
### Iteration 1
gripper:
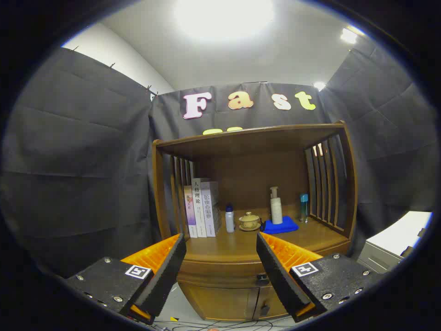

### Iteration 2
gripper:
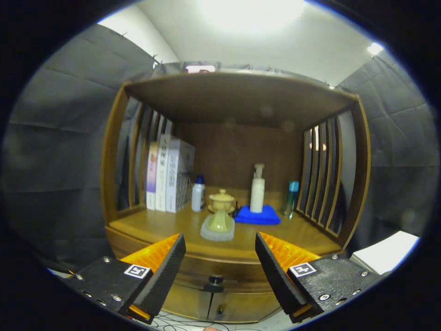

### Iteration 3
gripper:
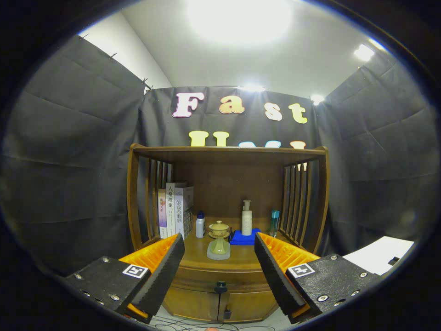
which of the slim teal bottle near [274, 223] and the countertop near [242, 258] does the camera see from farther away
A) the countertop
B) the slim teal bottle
B
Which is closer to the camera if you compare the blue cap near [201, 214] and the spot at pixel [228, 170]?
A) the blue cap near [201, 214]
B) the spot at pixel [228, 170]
A
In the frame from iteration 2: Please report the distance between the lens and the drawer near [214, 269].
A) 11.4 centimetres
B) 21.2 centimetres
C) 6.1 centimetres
B
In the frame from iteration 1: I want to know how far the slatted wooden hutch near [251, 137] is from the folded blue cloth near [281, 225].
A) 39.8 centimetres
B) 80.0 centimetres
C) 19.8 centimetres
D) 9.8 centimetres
A
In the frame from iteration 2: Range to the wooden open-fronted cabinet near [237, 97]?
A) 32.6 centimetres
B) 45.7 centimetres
A
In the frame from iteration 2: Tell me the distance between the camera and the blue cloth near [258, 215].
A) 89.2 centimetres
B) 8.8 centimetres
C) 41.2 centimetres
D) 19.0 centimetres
C
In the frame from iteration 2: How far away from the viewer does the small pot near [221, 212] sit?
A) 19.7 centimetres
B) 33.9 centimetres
B
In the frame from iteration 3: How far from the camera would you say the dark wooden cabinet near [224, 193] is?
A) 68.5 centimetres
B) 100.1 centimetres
A
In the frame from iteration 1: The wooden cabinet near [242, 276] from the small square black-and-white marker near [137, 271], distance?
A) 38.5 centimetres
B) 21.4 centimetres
A
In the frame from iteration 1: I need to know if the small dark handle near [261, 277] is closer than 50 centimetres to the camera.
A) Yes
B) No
A
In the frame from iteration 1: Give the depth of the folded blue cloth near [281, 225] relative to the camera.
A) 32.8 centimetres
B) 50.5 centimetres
B
